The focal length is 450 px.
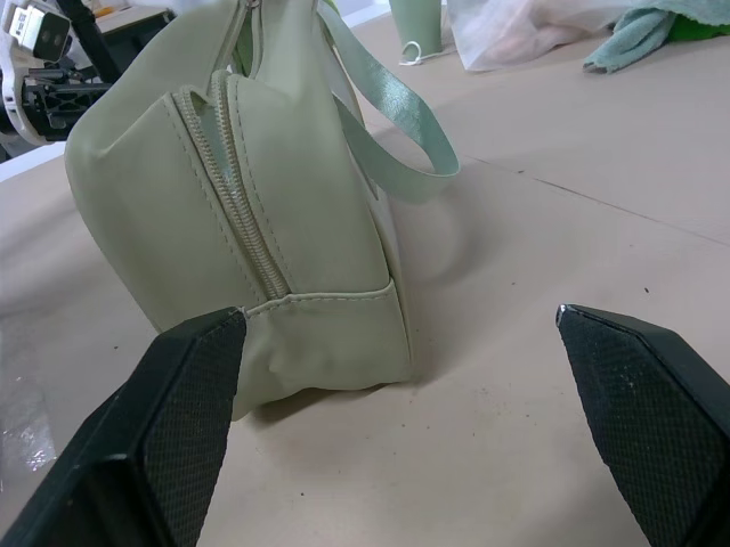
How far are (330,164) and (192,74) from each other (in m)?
0.061

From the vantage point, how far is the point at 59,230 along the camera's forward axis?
454 mm

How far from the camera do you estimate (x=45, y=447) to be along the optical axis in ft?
0.763

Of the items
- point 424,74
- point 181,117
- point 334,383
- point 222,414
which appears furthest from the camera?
point 424,74

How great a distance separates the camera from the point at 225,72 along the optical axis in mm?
146

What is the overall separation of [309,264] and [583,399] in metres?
0.095

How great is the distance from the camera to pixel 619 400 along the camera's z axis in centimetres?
7.9

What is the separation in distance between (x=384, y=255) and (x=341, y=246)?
0.017 metres

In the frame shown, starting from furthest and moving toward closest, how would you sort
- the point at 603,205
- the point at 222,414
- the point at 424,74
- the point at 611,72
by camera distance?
the point at 424,74
the point at 611,72
the point at 603,205
the point at 222,414

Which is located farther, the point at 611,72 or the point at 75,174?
the point at 611,72

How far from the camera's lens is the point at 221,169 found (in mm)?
144

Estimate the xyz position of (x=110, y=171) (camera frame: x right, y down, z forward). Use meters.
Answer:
(-0.080, -0.033, 0.141)

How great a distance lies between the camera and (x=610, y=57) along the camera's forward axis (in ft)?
1.232

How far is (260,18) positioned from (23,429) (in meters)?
0.250

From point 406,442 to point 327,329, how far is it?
54 mm

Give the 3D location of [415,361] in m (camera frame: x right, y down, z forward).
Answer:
(0.024, 0.038, 0.199)

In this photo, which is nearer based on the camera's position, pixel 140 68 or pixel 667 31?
pixel 140 68

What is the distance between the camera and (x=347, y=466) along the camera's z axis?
0.568 feet

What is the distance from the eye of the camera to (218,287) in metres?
0.153

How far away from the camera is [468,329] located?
0.670 feet

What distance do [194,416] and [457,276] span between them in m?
0.179

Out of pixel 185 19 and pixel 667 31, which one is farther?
pixel 667 31

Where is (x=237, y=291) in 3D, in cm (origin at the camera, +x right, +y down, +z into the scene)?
(-4.2, 0.6, 15.5)
